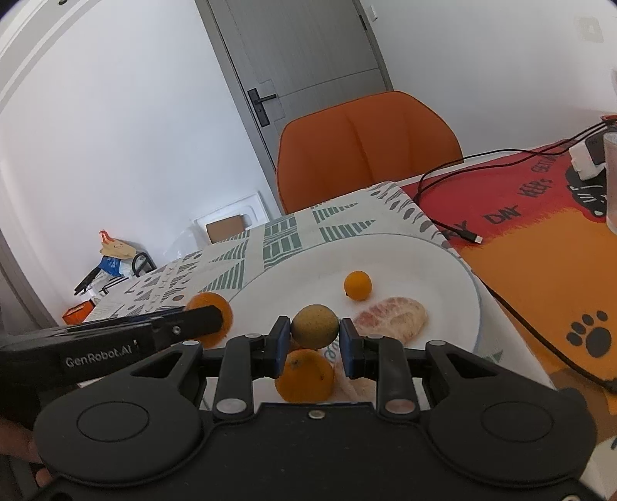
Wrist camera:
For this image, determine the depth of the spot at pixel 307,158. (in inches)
The depth is 27.0 in.
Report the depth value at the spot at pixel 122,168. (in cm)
Roughly 150.2 cm.
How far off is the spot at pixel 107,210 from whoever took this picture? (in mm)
Roughly 1609 mm.
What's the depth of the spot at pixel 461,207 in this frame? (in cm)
Estimated at 33.8 cm.
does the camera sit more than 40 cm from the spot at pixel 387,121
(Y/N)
Y
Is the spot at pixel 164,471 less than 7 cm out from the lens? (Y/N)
Y
